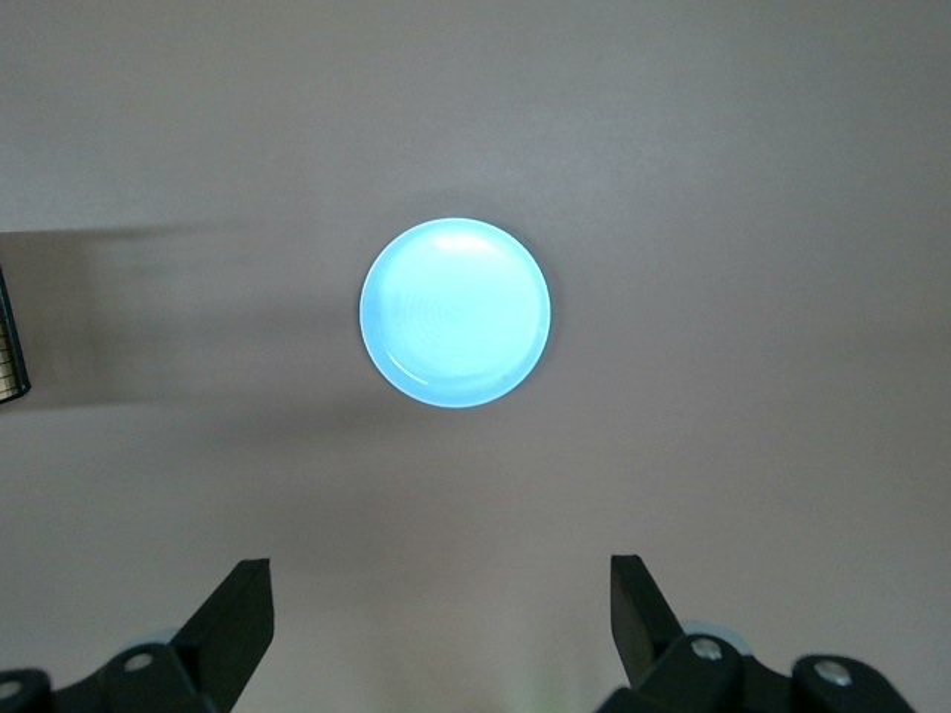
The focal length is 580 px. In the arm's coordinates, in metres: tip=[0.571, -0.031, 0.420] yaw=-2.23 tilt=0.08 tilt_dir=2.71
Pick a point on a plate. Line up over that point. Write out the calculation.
Plate: at (455, 312)
Going straight down, the gripper lands at: (456, 337)
Offset right in the image ≈ 0.000 m
Offset up in the image ≈ 0.025 m
Image right, in the arm's axes = (cos(yaw), sin(yaw)) = (cos(-2.23), sin(-2.23)) = (-0.612, -0.790)
Image up, in the arm's axes = (-sin(yaw), cos(yaw)) = (0.790, -0.612)
Move = offset right · image right + offset up · image up = 0.000 · (-0.612, -0.790) + 0.025 · (0.790, -0.612) = (0.020, -0.015) m
Target = tip + move = (0.571, -0.031) + (0.020, -0.015) = (0.591, -0.046) m
Distance to move = √(0.020² + (-0.015)²) = 0.025 m
Lined up before the move (within 0.02 m)? 0.025 ≥ 0.02, so no
